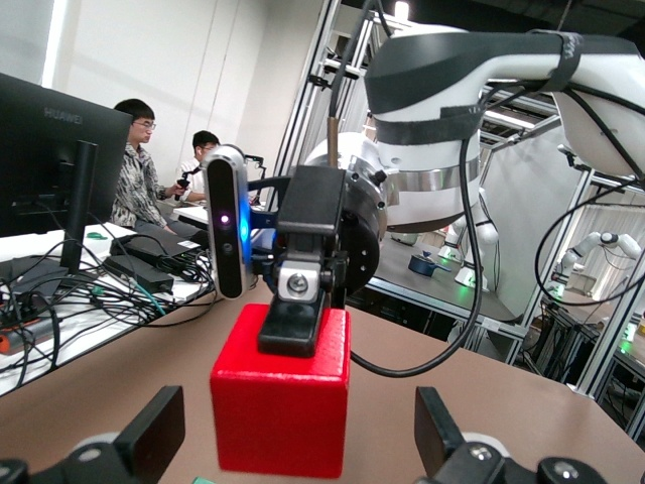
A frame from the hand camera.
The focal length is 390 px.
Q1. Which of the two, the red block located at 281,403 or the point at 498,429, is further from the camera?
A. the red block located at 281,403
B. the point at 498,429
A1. B

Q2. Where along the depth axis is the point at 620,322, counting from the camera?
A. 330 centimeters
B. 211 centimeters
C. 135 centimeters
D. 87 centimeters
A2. C

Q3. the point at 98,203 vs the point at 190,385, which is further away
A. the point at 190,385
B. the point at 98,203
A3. B

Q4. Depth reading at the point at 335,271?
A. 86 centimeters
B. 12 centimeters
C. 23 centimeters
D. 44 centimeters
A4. C

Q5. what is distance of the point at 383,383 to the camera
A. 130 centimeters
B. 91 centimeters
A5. B

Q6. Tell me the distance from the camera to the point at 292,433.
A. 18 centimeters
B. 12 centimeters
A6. A

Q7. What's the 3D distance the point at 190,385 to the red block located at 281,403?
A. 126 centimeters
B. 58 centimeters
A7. B

